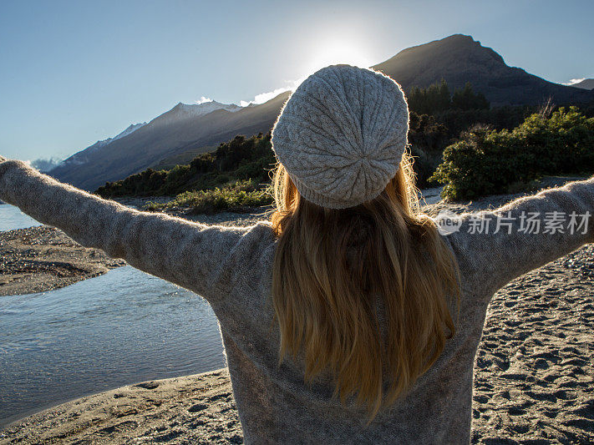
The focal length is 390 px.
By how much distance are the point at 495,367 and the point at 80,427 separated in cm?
302

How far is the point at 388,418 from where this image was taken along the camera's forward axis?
1.13 m

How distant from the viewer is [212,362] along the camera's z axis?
366 centimetres

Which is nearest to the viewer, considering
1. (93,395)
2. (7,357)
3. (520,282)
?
(93,395)

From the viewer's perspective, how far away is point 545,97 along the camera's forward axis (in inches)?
2091

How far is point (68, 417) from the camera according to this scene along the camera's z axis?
2.81 metres

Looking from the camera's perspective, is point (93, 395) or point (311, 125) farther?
point (93, 395)

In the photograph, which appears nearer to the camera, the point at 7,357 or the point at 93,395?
the point at 93,395

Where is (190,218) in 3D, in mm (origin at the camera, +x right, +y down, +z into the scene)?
(-3560, -142, 12929)

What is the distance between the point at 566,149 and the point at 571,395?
9595 millimetres

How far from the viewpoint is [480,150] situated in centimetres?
988

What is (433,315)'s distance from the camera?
950 millimetres

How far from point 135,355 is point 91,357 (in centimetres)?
45

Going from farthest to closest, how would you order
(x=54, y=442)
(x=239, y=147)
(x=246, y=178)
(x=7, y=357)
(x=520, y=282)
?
1. (x=239, y=147)
2. (x=246, y=178)
3. (x=520, y=282)
4. (x=7, y=357)
5. (x=54, y=442)

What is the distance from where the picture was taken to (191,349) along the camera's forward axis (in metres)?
3.95

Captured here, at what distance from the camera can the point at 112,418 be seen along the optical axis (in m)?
2.72

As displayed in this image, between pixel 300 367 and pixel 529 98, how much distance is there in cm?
6723

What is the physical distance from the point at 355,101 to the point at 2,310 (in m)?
6.48

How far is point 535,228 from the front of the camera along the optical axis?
3.35ft

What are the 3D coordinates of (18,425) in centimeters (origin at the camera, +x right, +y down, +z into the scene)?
(-204, 148, 280)

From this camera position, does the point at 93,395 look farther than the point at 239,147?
No

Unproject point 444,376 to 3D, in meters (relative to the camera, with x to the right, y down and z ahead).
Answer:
(0.42, 0.44, 1.12)

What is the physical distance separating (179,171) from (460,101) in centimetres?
3067
